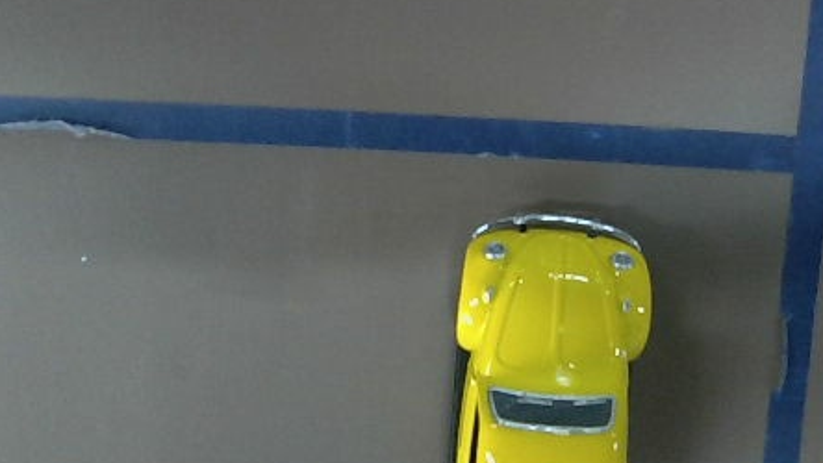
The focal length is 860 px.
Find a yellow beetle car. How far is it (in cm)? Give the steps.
Pixel: (555, 295)
Edges: (458, 421), (627, 434)
Size in pixels = sqrt((627 - 458)**2 + (434 - 421)**2) = 169 px
Real size ~ 4.1 cm
Depth = focal length * real size / size in pixels = 860 * 4.1 / 169 = 20.9 cm
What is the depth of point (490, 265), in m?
0.208
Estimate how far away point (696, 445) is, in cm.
23.6
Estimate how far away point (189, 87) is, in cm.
22.0
